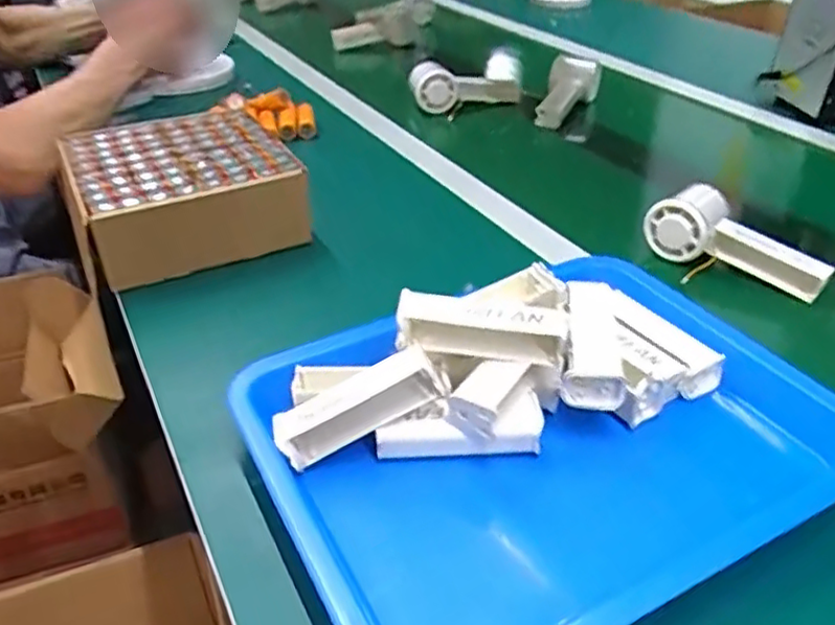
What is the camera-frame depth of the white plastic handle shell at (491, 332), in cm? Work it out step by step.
Opposite edges: (396, 318), (566, 341)
Actual size across the line of sight ~ 10.5 cm
Size in pixels = sqrt((566 - 396)**2 + (341 - 318)**2) = 172 px
Focal length ~ 710 px
Depth = focal length * actual size / size in pixels = 710 * 10.5 / 172 = 43.3 cm
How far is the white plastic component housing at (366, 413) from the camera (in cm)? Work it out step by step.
Opposite edges: (278, 448), (433, 366)
Actual size across the line of sight ~ 10.5 cm
Size in pixels = sqrt((433 - 278)**2 + (448 - 366)**2) = 175 px
Depth = focal length * actual size / size in pixels = 710 * 10.5 / 175 = 42.6 cm
